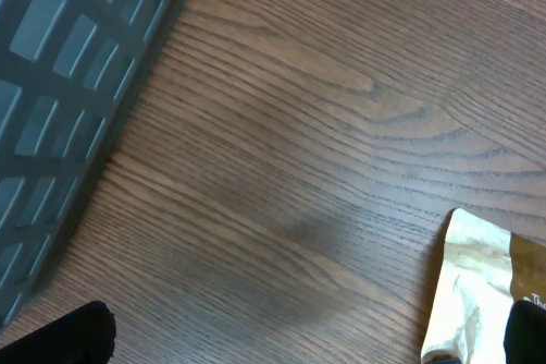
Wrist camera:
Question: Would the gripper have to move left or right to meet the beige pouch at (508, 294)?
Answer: right

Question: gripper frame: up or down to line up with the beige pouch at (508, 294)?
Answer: down

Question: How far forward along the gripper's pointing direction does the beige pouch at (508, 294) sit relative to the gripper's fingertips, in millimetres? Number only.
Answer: 101

